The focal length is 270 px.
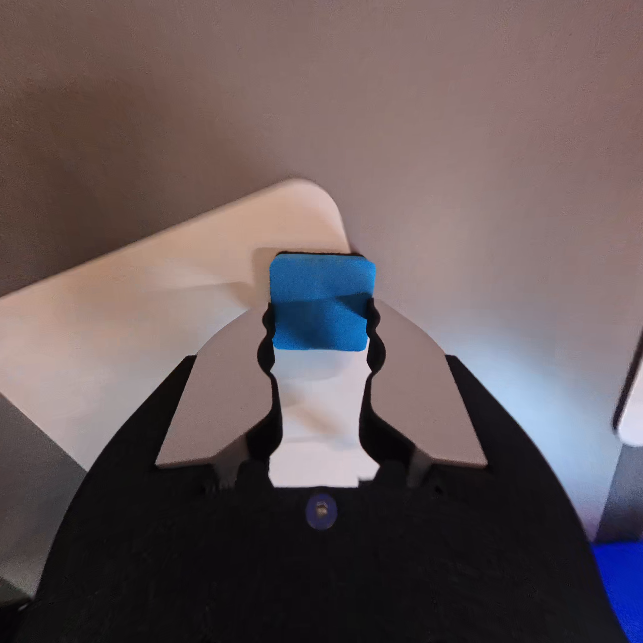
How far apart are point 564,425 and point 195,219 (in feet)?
0.96

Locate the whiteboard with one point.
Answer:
(139, 313)

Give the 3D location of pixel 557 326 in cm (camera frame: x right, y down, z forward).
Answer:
(15.0, 0.3, 17.1)

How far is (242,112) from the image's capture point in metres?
0.12

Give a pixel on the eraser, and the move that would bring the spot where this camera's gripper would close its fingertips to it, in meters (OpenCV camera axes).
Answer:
(322, 301), offset (0.001, -0.002, -0.012)

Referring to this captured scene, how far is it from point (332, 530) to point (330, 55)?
0.16 meters

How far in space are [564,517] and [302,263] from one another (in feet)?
0.37

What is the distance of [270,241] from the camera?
141 mm

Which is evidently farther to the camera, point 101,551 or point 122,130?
point 122,130

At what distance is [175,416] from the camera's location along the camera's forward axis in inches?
2.81

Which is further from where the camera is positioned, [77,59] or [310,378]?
[310,378]

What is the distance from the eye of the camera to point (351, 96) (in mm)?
119

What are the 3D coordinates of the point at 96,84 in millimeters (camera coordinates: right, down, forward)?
(-94, -99, 112)

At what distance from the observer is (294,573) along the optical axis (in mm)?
42

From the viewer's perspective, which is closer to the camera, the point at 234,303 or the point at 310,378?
the point at 234,303

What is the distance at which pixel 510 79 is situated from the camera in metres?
0.12

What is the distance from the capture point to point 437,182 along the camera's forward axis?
0.13 metres

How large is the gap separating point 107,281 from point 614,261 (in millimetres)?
283

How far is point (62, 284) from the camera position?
0.473ft
